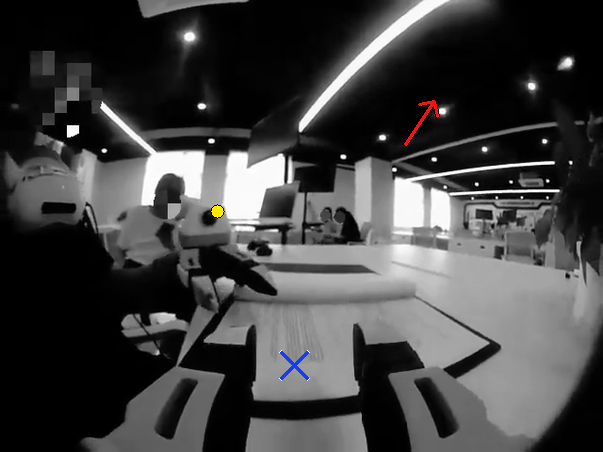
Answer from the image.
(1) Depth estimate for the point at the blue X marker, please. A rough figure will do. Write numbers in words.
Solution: Fourteen centimetres
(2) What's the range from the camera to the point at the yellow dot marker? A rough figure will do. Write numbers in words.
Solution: Twenty-six centimetres
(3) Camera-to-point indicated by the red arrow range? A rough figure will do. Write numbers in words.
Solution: Two hundred eleven centimetres
